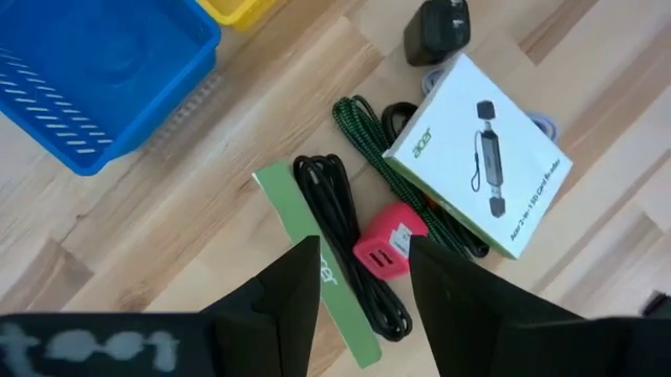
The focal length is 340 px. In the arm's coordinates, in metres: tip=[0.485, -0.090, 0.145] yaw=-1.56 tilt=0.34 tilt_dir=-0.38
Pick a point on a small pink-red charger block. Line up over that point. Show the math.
Small pink-red charger block: pixel (390, 243)
Where the gripper would land: (328, 213)
Gap right in the image ≈ 0.036 m
Gap up in the image ≈ -0.016 m
Image right, in the arm's axes = (cos(yaw), sin(yaw)) = (cos(-1.56), sin(-1.56)) = (0.011, -1.000)
Image up, in the arm's axes = (-sin(yaw), cos(yaw)) = (1.000, 0.011)
Move = gap right * image right + gap up * image up = 0.036 * (0.011, -1.000) + (-0.016) * (1.000, 0.011) = (-0.016, -0.036) m
Goal = tip + move = (0.485, -0.090) + (-0.016, -0.036) = (0.469, -0.126) m
Length of the move = sqrt((-0.016)^2 + (-0.036)^2) = 0.039 m
Lined up before moving (within 0.02 m)? 0.039 >= 0.02, so no
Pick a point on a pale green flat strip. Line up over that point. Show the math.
Pale green flat strip: pixel (338, 298)
Where the gripper would land: (328, 213)
Gap right in the image ≈ -0.002 m
Gap up in the image ≈ -0.038 m
Image right, in the arm's axes = (cos(yaw), sin(yaw)) = (cos(-1.56), sin(-1.56)) = (0.011, -1.000)
Image up, in the arm's axes = (-sin(yaw), cos(yaw)) = (1.000, 0.011)
Move = gap right * image right + gap up * image up = -0.002 * (0.011, -1.000) + (-0.038) * (1.000, 0.011) = (-0.038, 0.002) m
Goal = tip + move = (0.485, -0.090) + (-0.038, 0.002) = (0.447, -0.088) m
Length of the move = sqrt((-0.038)^2 + 0.002^2) = 0.038 m
Lined up before moving (within 0.02 m)? 0.038 >= 0.02, so no
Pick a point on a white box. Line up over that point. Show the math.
White box: pixel (479, 152)
Where the gripper would land: (328, 213)
Gap right in the image ≈ 0.095 m
Gap up in the image ≈ 0.041 m
Image right, in the arm's axes = (cos(yaw), sin(yaw)) = (cos(-1.56), sin(-1.56)) = (0.011, -1.000)
Image up, in the arm's axes = (-sin(yaw), cos(yaw)) = (1.000, 0.011)
Move = gap right * image right + gap up * image up = 0.095 * (0.011, -1.000) + 0.041 * (1.000, 0.011) = (0.042, -0.095) m
Goal = tip + move = (0.485, -0.090) + (0.042, -0.095) = (0.527, -0.185) m
Length of the move = sqrt(0.042^2 + (-0.095)^2) = 0.104 m
Lined up before moving (within 0.02 m)? 0.104 >= 0.02, so no
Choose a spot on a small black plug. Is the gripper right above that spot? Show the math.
Small black plug: pixel (438, 25)
Where the gripper would land: (328, 213)
Gap right in the image ≈ 0.067 m
Gap up in the image ≈ 0.122 m
Image right, in the arm's axes = (cos(yaw), sin(yaw)) = (cos(-1.56), sin(-1.56)) = (0.011, -1.000)
Image up, in the arm's axes = (-sin(yaw), cos(yaw)) = (1.000, 0.011)
Move = gap right * image right + gap up * image up = 0.067 * (0.011, -1.000) + 0.122 * (1.000, 0.011) = (0.123, -0.066) m
Goal = tip + move = (0.485, -0.090) + (0.123, -0.066) = (0.608, -0.156) m
Length of the move = sqrt(0.123^2 + (-0.066)^2) = 0.140 m
Lined up (within 0.02 m)? 0.140 >= 0.02, so no
